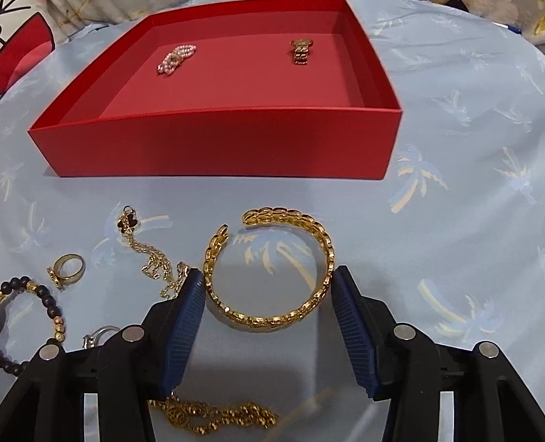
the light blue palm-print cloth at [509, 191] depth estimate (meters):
0.152
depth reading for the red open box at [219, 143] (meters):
0.153
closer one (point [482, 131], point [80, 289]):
point [80, 289]
